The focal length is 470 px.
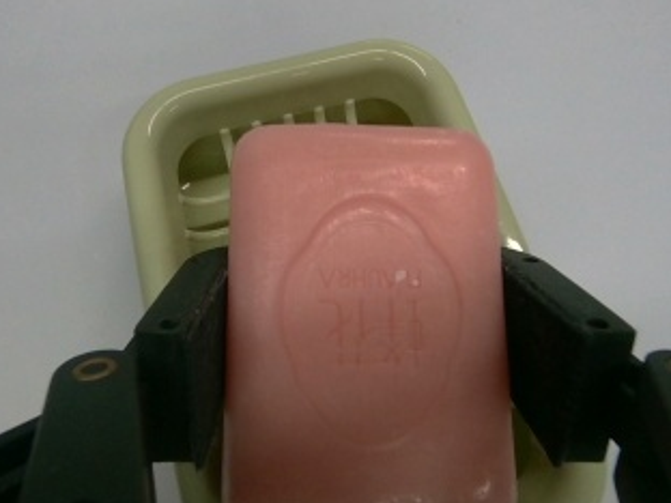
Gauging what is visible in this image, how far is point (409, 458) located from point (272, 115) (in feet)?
0.293

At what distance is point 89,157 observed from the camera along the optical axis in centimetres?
14.0

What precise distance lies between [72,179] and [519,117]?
0.142 metres

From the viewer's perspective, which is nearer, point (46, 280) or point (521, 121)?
point (46, 280)

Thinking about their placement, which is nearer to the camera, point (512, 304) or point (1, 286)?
point (512, 304)

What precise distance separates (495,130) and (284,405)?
116 millimetres

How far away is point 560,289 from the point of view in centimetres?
8.0

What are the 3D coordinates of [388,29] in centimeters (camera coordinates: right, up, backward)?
(1.8, 7.6, -16.1)

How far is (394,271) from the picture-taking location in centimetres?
8.0

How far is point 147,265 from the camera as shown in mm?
100

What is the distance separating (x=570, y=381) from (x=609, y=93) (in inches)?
4.97

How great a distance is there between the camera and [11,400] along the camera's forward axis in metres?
0.118

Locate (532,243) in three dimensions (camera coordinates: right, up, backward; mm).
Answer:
(58, 2, -141)

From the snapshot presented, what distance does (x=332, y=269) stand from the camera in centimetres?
7.9

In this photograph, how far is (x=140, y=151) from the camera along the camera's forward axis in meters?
0.108

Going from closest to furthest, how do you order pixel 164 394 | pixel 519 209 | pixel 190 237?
pixel 164 394 → pixel 190 237 → pixel 519 209

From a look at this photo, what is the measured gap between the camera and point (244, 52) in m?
0.155

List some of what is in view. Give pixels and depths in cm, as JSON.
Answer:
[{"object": "pink soap bar", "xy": [368, 319], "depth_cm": 7.8}, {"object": "pale green slotted soap dish", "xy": [145, 157], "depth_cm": 10.8}]
